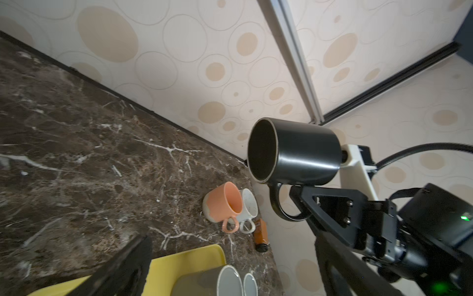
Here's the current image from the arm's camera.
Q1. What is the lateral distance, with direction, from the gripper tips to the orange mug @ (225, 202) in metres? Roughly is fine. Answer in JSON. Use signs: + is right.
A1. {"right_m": -0.02}

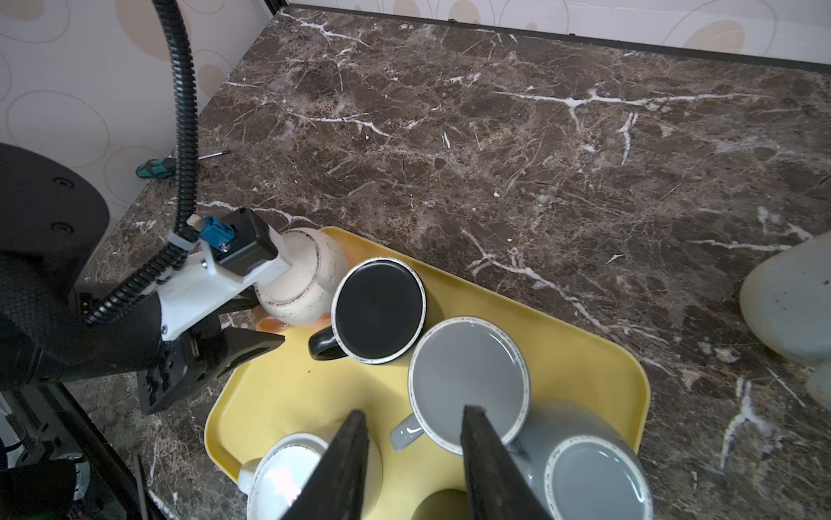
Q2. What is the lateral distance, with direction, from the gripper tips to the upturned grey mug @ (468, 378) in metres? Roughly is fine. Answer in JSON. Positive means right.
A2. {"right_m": 0.04}

